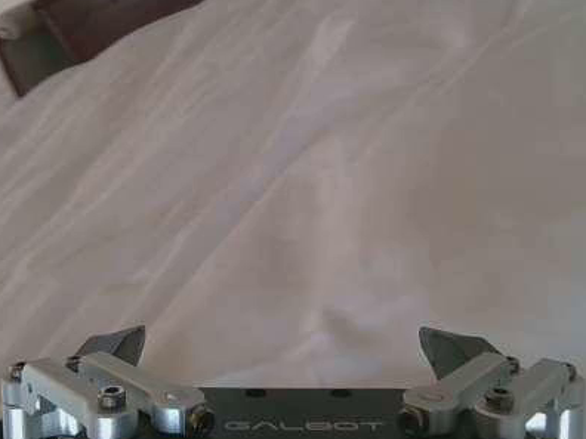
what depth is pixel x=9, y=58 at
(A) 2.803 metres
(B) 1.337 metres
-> (A) 2.803 metres
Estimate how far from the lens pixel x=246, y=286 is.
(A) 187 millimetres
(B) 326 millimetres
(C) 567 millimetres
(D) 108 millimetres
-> (B) 326 millimetres
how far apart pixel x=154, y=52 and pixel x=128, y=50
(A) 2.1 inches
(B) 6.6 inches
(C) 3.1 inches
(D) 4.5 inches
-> (B) 6.6 inches
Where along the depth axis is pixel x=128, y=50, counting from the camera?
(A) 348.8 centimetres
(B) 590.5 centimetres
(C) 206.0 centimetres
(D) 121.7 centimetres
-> (D) 121.7 centimetres
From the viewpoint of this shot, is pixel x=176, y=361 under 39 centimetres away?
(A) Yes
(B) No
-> (A) Yes
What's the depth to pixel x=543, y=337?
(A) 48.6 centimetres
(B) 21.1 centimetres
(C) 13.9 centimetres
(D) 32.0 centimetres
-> (B) 21.1 centimetres
